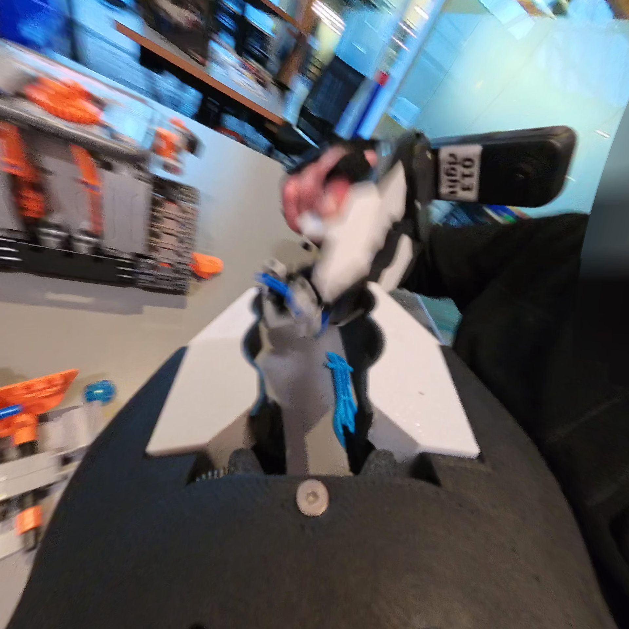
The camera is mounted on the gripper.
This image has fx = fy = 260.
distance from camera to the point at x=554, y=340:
11 in.
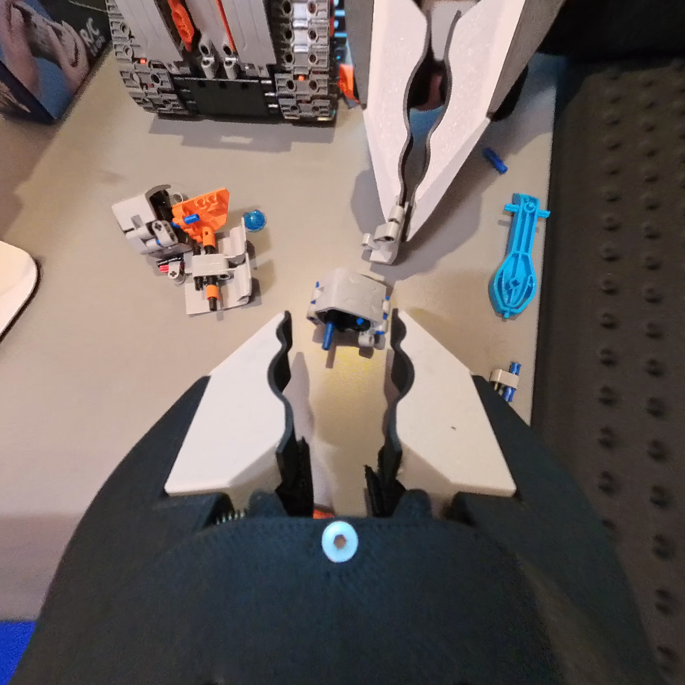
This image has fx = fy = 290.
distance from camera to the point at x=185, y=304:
8 in.
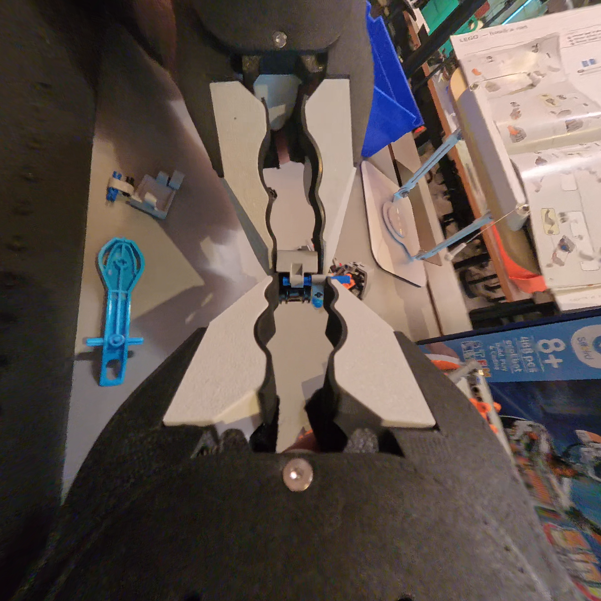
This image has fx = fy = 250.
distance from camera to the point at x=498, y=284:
142 in.
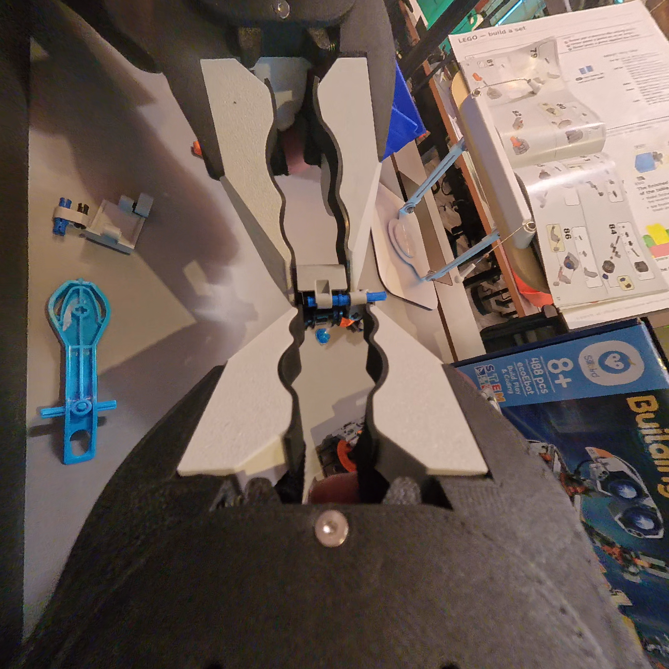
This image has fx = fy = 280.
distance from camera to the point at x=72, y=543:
5 in.
